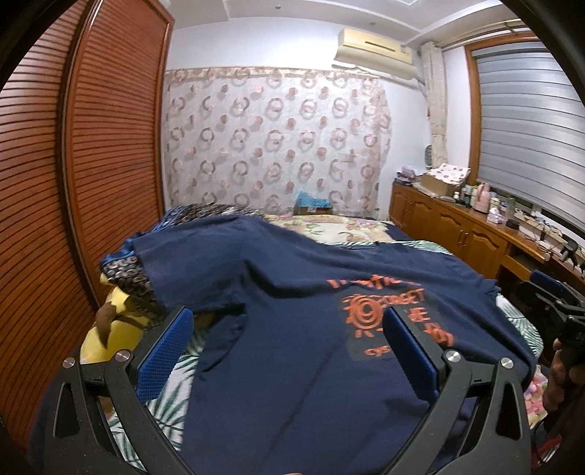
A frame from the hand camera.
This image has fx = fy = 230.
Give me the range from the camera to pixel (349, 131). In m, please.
Around 1.93 m.
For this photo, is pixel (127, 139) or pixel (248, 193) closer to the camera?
Pixel (127, 139) sits closer.
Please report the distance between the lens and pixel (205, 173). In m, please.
Roughly 2.01 m.
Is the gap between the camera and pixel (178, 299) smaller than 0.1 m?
Nope.
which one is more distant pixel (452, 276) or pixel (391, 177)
Pixel (391, 177), I'd say.
